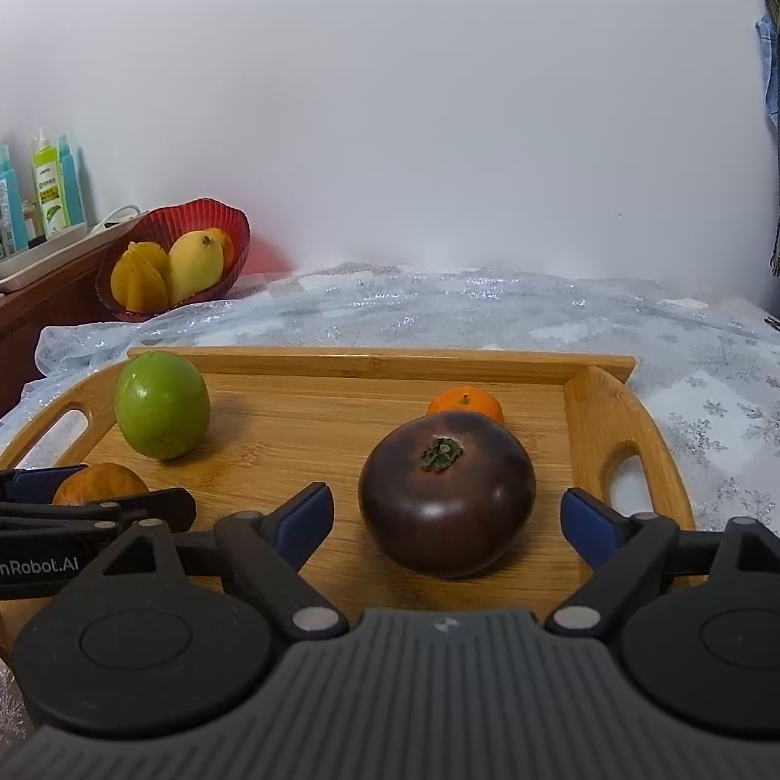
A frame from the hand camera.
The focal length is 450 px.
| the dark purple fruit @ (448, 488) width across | 6.2 cm. |
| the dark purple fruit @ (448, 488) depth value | 14.5 cm. |
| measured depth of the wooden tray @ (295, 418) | 25.0 cm. |
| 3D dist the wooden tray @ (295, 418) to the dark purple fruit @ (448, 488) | 13.9 cm. |
